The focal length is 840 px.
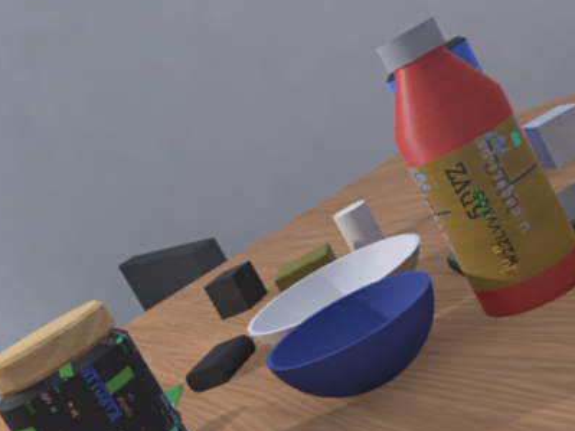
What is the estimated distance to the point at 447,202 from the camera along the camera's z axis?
0.396 metres

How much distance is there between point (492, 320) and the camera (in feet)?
1.342

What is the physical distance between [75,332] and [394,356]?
0.144 meters

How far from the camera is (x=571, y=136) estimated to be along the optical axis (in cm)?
63.2

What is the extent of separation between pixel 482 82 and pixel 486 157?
35 mm

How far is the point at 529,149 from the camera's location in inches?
15.62

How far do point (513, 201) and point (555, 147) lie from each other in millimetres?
267

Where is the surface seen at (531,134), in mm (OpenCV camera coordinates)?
(187, -62, 649)

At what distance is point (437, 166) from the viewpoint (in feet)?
1.282

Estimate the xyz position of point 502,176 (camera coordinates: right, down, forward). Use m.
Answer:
(0.098, -0.018, 0.385)

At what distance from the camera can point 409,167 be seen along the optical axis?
40.8 cm

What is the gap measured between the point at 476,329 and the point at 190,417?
0.666 feet

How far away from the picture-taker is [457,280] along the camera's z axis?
0.501 metres

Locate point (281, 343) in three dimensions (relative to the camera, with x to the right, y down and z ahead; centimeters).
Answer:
(-0.3, 6.8, 44.3)

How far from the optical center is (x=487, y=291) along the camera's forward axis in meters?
0.405

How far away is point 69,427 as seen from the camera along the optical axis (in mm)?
360
